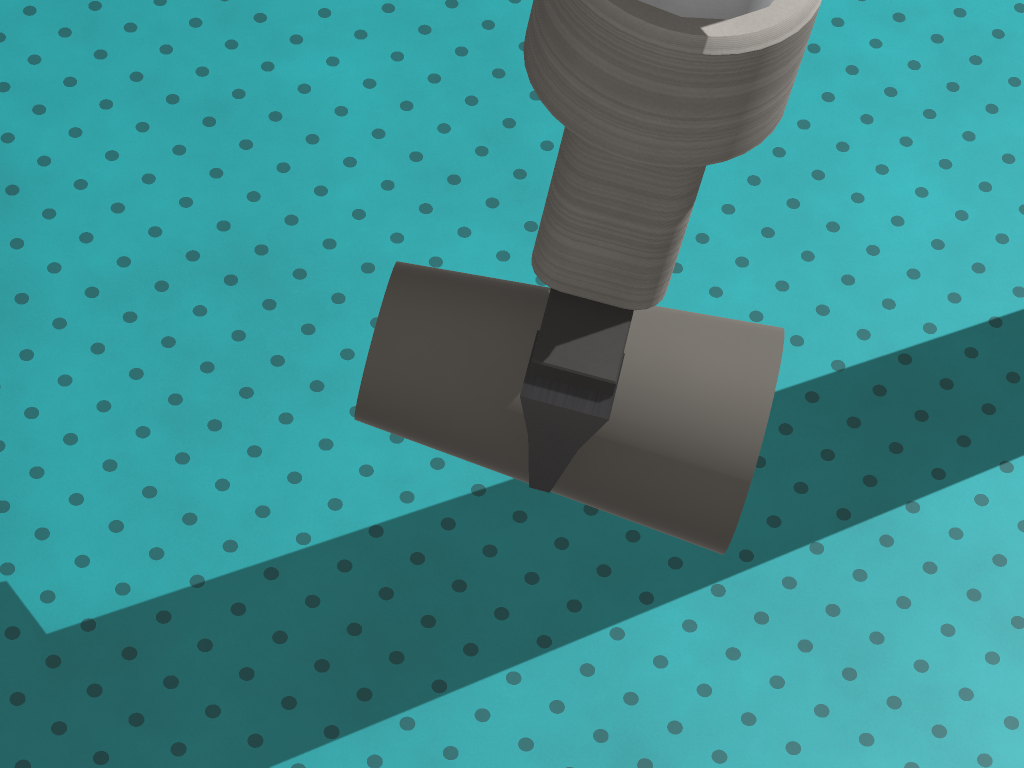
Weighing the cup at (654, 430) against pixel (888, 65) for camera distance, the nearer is the cup at (654, 430).
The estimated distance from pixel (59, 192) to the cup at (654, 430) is 51.3 cm.
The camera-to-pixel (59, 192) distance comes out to 125.3 cm.
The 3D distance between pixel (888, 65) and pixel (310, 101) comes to 26.1 cm.
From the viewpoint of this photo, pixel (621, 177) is 72.8 cm away.
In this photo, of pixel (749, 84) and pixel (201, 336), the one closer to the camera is pixel (749, 84).
